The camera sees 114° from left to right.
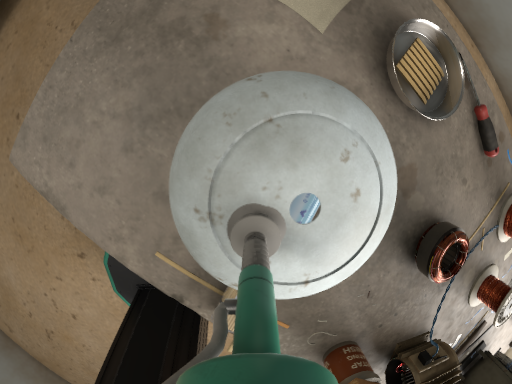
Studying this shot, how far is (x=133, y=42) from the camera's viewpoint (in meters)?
0.27

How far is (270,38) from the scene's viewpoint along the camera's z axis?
11.29 inches

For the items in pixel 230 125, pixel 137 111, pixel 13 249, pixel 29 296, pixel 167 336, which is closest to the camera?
pixel 230 125

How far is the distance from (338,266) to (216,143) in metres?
0.14

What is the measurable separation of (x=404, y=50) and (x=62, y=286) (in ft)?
5.77

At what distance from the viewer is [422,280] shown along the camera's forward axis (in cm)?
40.9

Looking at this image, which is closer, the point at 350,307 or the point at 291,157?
the point at 291,157

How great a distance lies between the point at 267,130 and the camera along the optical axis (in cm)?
17.2

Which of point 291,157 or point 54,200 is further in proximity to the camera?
point 54,200

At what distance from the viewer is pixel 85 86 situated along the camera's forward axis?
274mm

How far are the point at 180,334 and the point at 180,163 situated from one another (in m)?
0.67

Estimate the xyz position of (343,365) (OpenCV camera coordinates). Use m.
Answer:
(0.156, 0.309, 0.370)

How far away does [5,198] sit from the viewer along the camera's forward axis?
0.98 m

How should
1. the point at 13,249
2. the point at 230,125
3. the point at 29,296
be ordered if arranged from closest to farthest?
the point at 230,125, the point at 13,249, the point at 29,296

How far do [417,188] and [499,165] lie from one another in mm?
263

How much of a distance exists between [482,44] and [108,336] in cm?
297.2

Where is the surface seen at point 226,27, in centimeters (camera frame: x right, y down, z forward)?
(-3.7, -20.7, 27.8)

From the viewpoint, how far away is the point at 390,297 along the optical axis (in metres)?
0.41

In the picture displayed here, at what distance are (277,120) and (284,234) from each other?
0.268ft

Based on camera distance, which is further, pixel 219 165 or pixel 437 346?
pixel 437 346

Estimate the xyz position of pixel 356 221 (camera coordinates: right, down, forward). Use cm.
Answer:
(8.0, 2.3, 19.4)

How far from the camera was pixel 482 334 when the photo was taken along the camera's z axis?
526mm

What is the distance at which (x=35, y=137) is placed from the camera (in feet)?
0.92
